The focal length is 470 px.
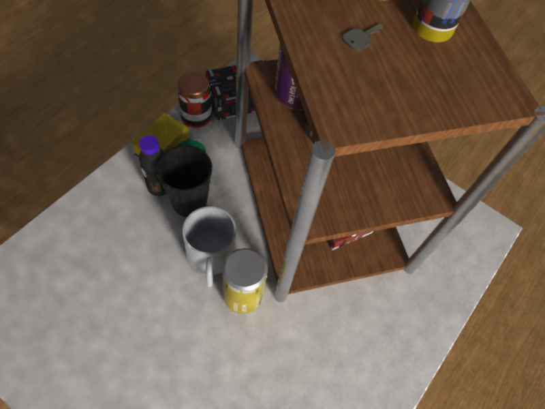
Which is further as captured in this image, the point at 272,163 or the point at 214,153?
the point at 214,153

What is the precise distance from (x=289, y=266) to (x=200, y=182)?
11.17 inches

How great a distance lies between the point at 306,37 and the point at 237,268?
336 mm

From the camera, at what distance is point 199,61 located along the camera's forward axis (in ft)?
6.123

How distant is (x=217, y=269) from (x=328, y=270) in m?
0.188

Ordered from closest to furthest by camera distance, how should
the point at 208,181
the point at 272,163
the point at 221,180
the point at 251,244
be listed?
the point at 272,163 → the point at 208,181 → the point at 251,244 → the point at 221,180

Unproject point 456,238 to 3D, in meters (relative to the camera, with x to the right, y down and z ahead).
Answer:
(0.341, 0.063, 0.882)

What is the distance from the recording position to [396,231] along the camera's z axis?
33.95 inches

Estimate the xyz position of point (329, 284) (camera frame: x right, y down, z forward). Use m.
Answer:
(0.097, 0.137, 0.811)

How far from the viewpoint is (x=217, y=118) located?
3.173 feet

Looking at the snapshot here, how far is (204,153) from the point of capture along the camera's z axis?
0.791m

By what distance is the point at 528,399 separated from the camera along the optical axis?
133.5 cm

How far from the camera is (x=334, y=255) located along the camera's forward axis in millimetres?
828

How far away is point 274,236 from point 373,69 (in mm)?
409

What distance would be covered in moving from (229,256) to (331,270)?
206 mm

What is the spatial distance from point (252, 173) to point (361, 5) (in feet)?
1.373

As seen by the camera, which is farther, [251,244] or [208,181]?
[251,244]

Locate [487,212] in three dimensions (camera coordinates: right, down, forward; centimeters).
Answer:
(41.4, 1.5, 91.5)

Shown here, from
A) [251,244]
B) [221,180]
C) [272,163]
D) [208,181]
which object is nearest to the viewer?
[272,163]

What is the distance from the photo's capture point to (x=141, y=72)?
71.41 inches

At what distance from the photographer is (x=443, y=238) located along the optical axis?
713mm

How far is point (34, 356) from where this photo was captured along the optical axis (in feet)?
2.367

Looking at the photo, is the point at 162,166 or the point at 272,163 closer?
the point at 272,163
